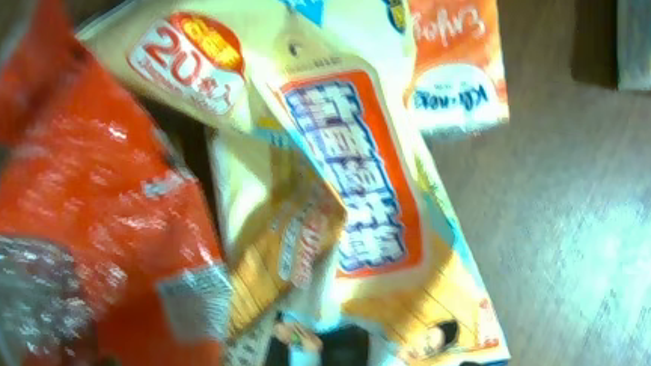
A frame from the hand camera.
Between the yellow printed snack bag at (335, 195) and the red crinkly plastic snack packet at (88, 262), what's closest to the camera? The red crinkly plastic snack packet.
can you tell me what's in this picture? a blurry close-up of a few printed plastic packets lying together on a plain surface.
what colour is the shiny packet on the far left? mostly red
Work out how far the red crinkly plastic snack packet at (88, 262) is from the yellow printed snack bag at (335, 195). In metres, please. Estimated: 0.089 meters.
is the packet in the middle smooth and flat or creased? it's creased and a bit folded over.
